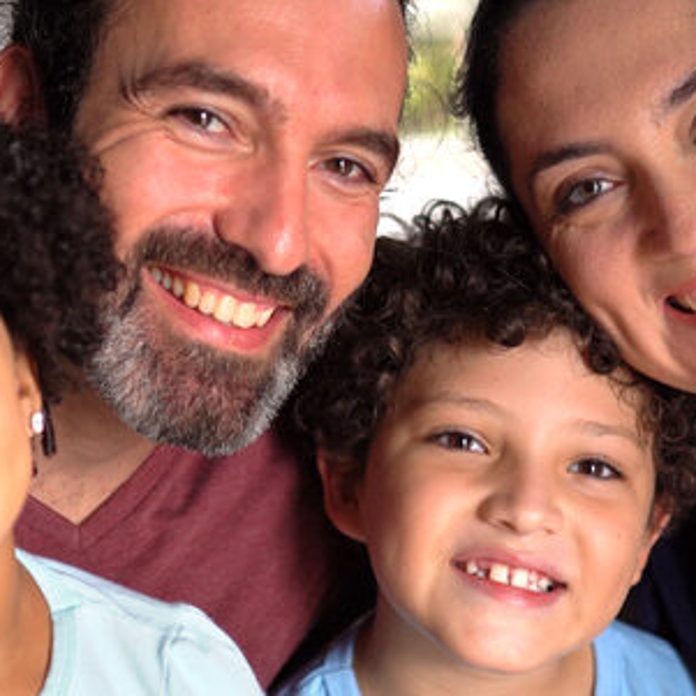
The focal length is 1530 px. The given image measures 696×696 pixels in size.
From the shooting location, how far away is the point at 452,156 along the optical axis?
319 centimetres

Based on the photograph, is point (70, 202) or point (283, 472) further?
point (283, 472)

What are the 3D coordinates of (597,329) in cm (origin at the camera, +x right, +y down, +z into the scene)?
(24, -2, 149)

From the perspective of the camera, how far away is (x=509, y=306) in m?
1.48

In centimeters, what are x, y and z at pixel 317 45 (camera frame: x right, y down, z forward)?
(-3, -29, 149)

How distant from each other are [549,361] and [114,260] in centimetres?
43

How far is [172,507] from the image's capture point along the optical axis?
1524mm

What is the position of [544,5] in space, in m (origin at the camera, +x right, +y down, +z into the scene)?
(0.19, -0.33, 1.51)

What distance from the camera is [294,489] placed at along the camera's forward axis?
5.28ft

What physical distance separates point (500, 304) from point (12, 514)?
582 millimetres

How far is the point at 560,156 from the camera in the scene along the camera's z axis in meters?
1.46

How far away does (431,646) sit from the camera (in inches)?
58.8

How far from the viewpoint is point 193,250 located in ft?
4.80

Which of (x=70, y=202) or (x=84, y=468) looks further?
(x=84, y=468)

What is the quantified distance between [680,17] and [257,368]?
1.71ft

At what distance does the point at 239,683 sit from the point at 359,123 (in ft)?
1.85

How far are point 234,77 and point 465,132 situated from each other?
38 cm

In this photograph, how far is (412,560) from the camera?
1.44 m

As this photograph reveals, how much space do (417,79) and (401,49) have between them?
2.75ft

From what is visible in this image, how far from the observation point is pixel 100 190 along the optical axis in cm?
138
